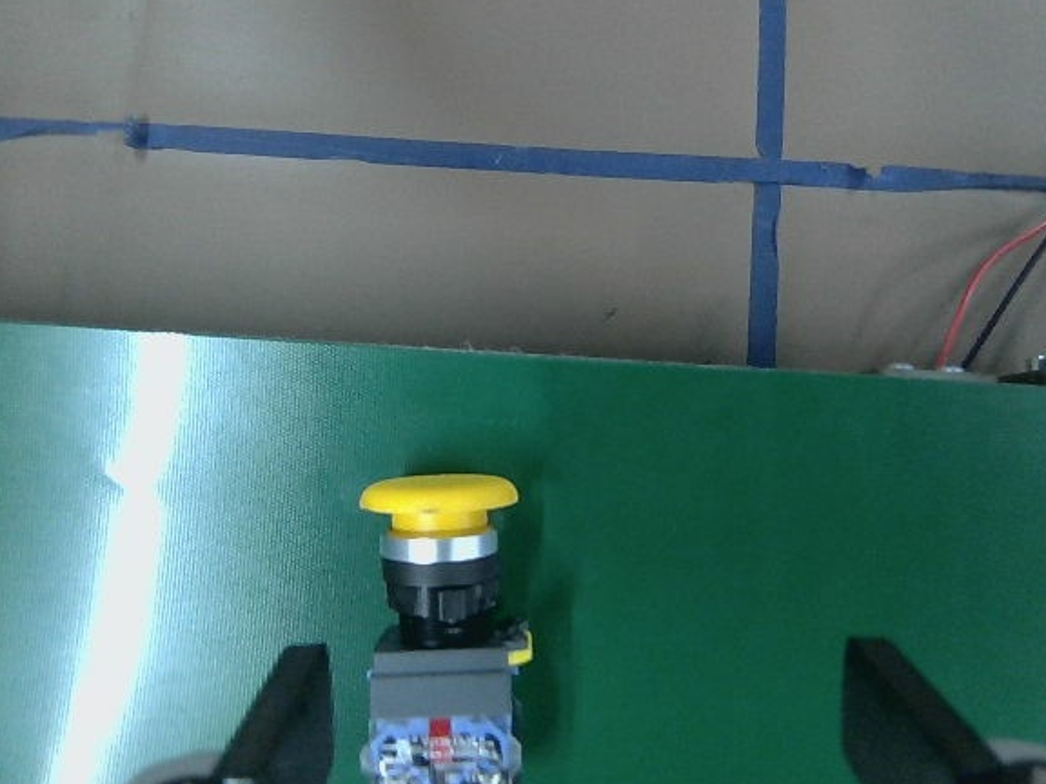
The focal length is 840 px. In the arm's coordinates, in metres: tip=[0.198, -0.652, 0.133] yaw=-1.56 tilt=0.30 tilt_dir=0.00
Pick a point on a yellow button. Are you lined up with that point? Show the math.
Yellow button: pixel (442, 499)
Spot straight below the gripper: (565, 621)
Error right in the picture ≈ -0.031 m
Error up in the picture ≈ 0.031 m
Picture right, in the arm's axes = (cos(yaw), sin(yaw)) = (cos(-1.56), sin(-1.56)) = (0.011, -1.000)
Picture up, in the arm's axes = (-sin(yaw), cos(yaw)) = (1.000, 0.011)
Move = error right · picture right + error up · picture up = -0.031 · (0.011, -1.000) + 0.031 · (1.000, 0.011) = (0.031, 0.031) m
New position = tip + move = (0.198, -0.652) + (0.031, 0.031) = (0.229, -0.621) m
Distance to move = √(0.031² + 0.031²) = 0.044 m
Lined up (within 0.02 m)? 0.044 ≥ 0.02, so no
